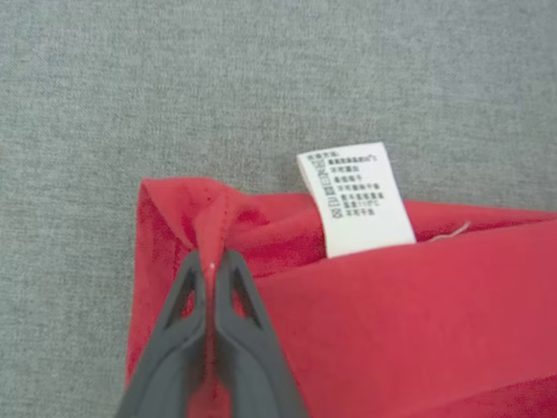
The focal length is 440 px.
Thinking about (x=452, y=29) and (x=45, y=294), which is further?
(x=452, y=29)

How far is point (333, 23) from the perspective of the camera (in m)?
0.154

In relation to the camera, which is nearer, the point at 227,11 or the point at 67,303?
the point at 67,303

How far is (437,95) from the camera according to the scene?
15.3cm

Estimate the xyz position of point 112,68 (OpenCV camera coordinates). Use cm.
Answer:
(-5.5, -4.7, 13.9)

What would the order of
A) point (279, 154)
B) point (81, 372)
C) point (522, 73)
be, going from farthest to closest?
point (522, 73) → point (279, 154) → point (81, 372)

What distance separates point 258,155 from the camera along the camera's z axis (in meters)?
0.139

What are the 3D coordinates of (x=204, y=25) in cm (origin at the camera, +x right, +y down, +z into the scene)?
(-2.6, -6.3, 14.7)

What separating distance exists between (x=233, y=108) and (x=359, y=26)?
5.3cm

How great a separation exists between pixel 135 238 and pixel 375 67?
9.7 cm

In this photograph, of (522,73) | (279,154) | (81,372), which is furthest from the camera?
(522,73)

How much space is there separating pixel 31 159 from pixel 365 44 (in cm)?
11.7

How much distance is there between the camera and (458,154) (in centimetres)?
14.9

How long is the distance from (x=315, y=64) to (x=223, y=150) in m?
0.043

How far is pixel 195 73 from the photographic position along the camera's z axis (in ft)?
0.468

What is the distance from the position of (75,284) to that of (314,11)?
0.121 metres

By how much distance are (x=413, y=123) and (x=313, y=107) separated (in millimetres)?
32

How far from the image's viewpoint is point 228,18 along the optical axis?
149 mm

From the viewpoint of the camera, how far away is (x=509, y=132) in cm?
15.4

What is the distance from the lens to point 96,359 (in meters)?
0.120

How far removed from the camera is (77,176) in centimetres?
13.0

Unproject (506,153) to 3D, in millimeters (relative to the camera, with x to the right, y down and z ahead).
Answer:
(71, -18, 152)

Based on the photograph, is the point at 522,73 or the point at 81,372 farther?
the point at 522,73
